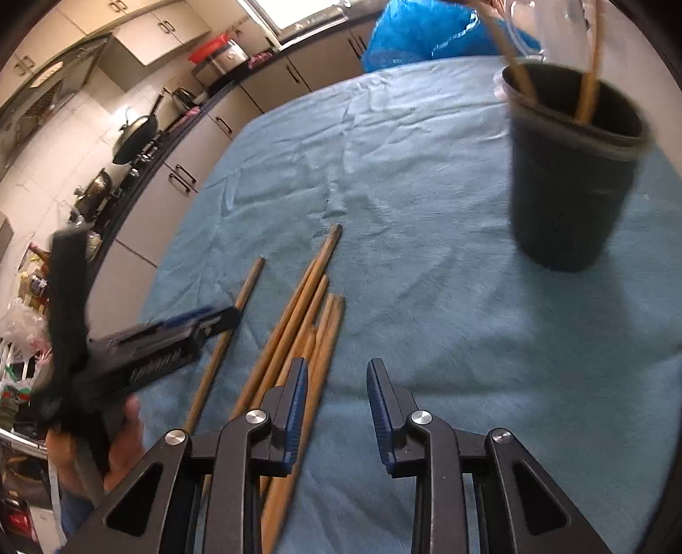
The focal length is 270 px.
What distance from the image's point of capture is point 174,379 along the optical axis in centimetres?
21.8

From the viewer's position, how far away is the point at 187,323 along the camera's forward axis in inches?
6.29

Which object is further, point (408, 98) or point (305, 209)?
point (408, 98)

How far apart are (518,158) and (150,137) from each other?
4.873ft

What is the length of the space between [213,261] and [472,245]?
261 mm

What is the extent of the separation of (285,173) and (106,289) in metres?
0.85

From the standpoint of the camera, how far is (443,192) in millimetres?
191

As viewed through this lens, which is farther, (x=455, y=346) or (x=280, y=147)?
(x=280, y=147)

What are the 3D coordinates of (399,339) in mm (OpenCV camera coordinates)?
(34, 36, 151)

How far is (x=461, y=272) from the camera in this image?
0.15m

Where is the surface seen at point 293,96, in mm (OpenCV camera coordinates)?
(-266, -1060, 1297)

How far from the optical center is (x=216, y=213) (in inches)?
13.55

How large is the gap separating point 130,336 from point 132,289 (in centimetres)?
86.1

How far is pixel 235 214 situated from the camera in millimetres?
313

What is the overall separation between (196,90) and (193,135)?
78.3 cm

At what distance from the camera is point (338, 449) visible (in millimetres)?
131

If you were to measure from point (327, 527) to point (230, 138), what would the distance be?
1.53 meters

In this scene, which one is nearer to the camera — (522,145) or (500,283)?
(522,145)

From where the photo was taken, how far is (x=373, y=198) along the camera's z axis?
0.22 m

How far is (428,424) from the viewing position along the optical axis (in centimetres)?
7.0

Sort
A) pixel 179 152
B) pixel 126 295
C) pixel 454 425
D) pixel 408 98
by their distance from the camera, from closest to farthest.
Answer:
pixel 454 425 < pixel 408 98 < pixel 126 295 < pixel 179 152

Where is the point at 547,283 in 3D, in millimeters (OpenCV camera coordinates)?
(122, 1, 125)

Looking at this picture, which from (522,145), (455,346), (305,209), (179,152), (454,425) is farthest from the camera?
(179,152)
